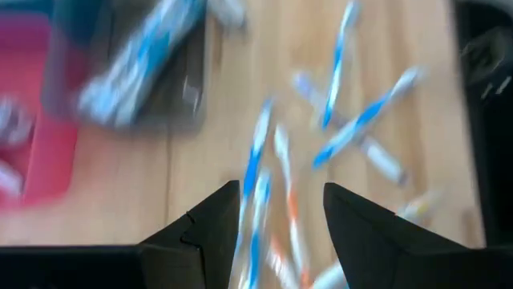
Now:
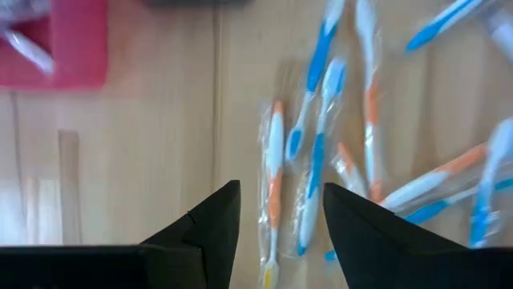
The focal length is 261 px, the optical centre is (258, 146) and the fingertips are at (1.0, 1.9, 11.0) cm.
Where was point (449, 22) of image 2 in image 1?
[338, 146]
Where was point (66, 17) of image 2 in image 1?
[45, 140]
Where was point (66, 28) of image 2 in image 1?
[44, 148]
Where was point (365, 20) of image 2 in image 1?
[282, 143]
